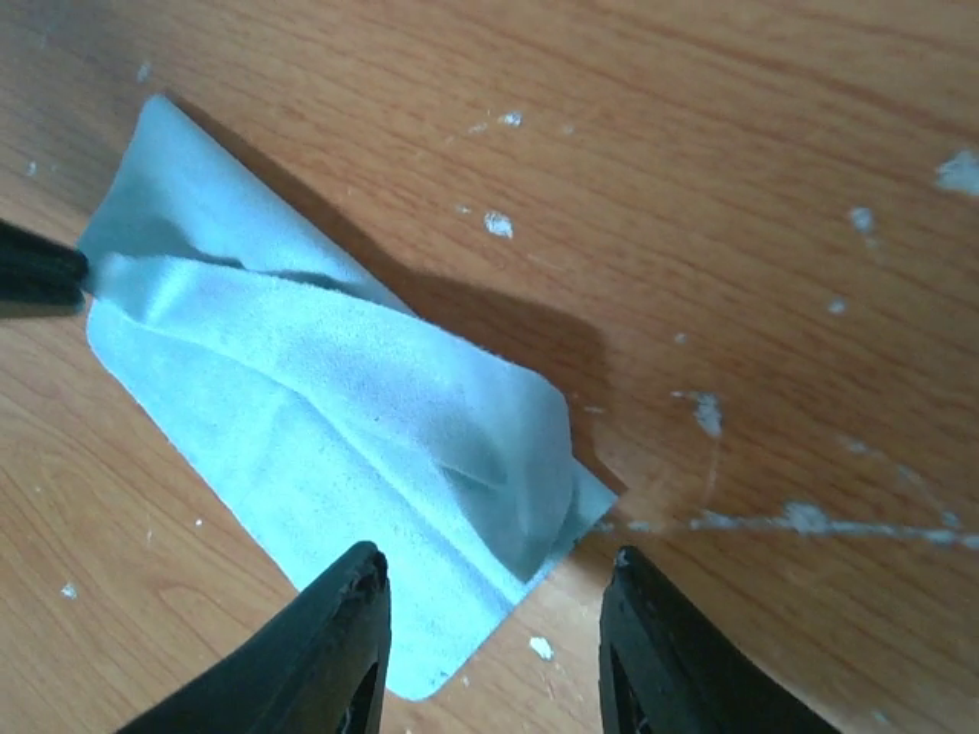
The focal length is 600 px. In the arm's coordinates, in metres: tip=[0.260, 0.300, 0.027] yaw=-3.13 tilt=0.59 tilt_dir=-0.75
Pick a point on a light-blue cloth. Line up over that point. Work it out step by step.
Light-blue cloth: at (338, 419)
Going straight down, the gripper lands at: (524, 545)
Gap right in the picture ≈ -0.044 m
Gap up in the picture ≈ 0.019 m
Picture right, in the arm's axes = (cos(yaw), sin(yaw)) = (cos(-3.13), sin(-3.13)) = (-1.000, -0.012)
Picture up, in the arm's axes = (-sin(yaw), cos(yaw)) = (0.012, -1.000)
Move = gap right × picture right + gap up × picture up = -0.044 × (-1.000, -0.012) + 0.019 × (0.012, -1.000) = (0.044, -0.018) m
Goal = tip + move = (0.260, 0.300) + (0.044, -0.018) = (0.304, 0.282) m
Length of the move = √(0.044² + (-0.018)²) = 0.048 m
Lined up before moving (within 0.02 m)? 0.048 ≥ 0.02, so no
